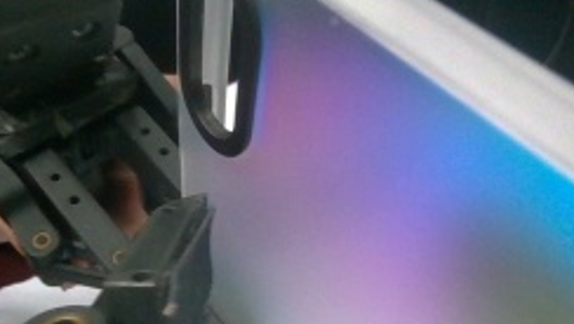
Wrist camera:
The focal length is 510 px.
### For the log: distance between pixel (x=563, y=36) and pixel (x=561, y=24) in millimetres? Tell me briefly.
Somewhere around 32 millimetres.

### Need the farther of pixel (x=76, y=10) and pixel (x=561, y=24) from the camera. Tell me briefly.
That would be pixel (x=561, y=24).

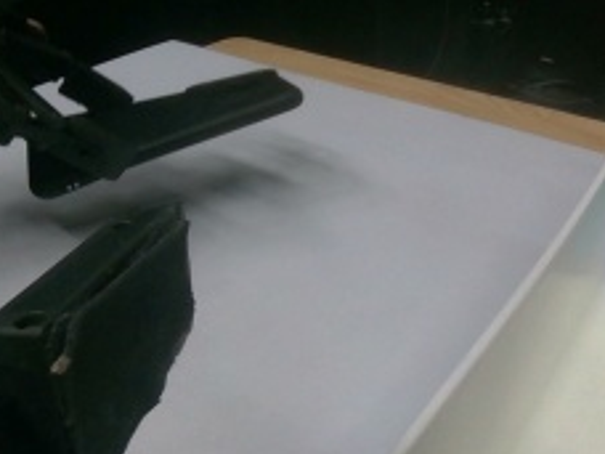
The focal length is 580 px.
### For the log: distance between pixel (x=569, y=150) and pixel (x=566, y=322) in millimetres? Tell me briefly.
Somewhere around 226 millimetres.

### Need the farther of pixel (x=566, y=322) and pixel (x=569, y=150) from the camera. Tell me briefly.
That would be pixel (x=569, y=150).

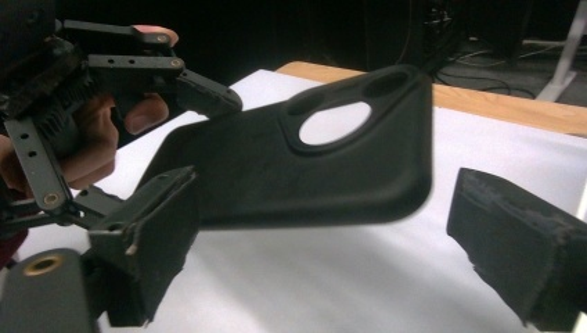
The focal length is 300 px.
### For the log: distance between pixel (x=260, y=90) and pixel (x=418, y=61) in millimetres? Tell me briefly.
Somewhere around 1273 millimetres.

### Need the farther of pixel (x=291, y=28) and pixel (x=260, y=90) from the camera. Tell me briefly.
That would be pixel (x=291, y=28).

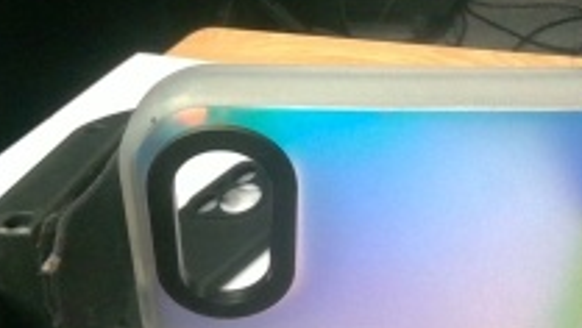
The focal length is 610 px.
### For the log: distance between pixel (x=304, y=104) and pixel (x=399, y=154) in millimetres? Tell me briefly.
Somewhere around 12 millimetres.

